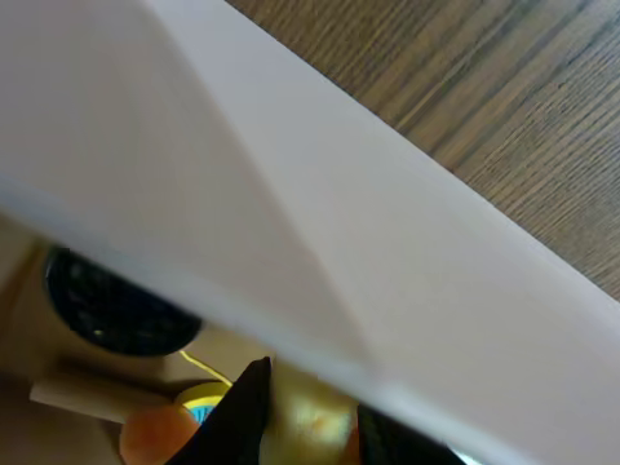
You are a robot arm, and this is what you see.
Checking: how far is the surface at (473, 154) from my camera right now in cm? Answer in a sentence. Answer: The surface at (473, 154) sits about 12.5 centimeters away.
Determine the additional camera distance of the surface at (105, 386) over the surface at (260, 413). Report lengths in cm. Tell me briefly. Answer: Around 10.3 centimeters, I think.
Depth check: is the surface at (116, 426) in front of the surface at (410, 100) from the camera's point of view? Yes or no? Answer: no
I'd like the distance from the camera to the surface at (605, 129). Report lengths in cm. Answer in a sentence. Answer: That's 11.9 centimeters.
